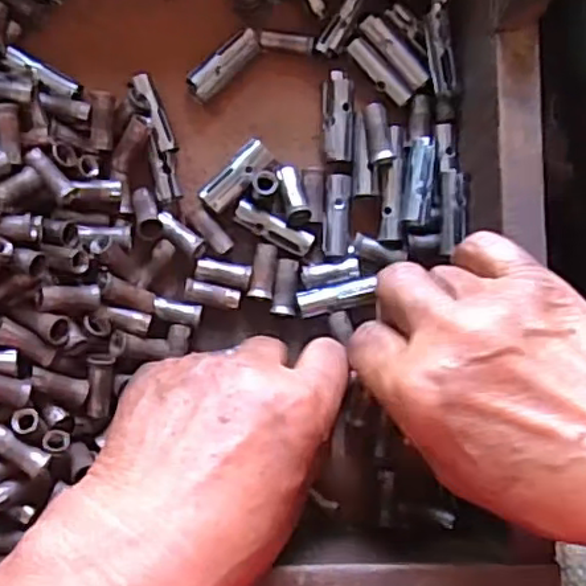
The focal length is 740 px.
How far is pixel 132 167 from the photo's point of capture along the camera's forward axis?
1.076 ft

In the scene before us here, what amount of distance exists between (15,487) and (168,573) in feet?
0.29

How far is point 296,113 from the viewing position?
0.34 m

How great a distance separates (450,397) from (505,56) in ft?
0.46

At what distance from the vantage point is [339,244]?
13.20 inches

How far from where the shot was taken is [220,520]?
0.24 meters

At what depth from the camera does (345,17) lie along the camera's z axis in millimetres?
340

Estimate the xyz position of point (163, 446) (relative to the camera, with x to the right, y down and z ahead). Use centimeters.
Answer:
(-4.5, 5.3, 25.4)

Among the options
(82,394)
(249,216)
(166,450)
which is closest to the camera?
(166,450)

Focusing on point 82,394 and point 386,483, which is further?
point 386,483

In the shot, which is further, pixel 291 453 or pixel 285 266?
pixel 285 266

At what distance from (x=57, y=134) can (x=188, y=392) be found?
132 mm

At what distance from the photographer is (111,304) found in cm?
30.7

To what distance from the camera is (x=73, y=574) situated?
9.03 inches

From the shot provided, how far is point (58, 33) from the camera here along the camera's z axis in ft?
1.08

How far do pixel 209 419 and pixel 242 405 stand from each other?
0.041 feet

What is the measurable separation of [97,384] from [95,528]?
7.7cm

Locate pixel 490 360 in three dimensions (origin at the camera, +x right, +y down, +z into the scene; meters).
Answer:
(0.063, 0.022, 0.247)

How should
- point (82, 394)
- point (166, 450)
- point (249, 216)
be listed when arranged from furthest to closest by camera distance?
point (249, 216)
point (82, 394)
point (166, 450)

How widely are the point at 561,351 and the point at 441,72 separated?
0.14 m

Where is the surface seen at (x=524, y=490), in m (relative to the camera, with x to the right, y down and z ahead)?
(0.074, 0.063, 0.247)

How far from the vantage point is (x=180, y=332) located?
32.5cm

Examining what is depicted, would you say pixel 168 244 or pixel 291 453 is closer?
pixel 291 453
